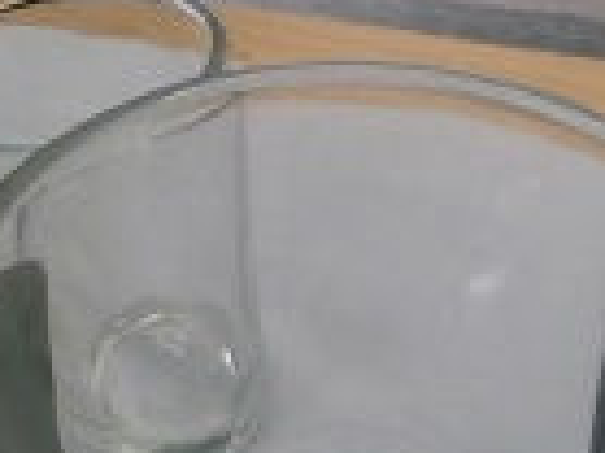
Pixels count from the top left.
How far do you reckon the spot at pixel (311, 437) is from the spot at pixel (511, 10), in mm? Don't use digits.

one thousand five hundred ninety-six millimetres

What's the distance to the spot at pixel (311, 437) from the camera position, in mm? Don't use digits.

one hundred forty-nine millimetres

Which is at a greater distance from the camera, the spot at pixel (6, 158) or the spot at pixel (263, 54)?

the spot at pixel (263, 54)

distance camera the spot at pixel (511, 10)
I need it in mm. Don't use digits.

one thousand six hundred fifty-four millimetres

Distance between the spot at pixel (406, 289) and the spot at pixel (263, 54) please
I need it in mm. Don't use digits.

three hundred nine millimetres

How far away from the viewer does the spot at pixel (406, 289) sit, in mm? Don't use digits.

one hundred twenty-nine millimetres

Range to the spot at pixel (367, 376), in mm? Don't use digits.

one hundred forty-one millimetres

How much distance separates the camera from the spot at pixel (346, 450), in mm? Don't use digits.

one hundred forty-nine millimetres

